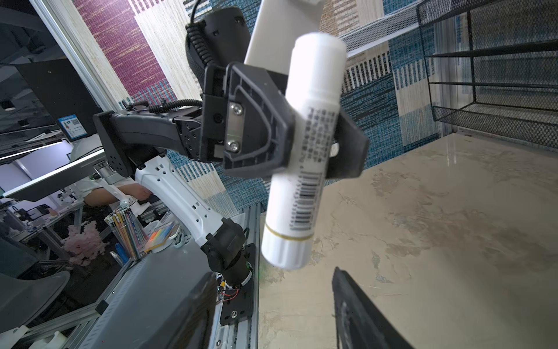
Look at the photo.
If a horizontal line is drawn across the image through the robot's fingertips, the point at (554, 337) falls below it.
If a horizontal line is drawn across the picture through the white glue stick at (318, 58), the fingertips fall below it.
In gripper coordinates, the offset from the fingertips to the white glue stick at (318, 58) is 1 inch right, 4 inches up and 1 inch forward.
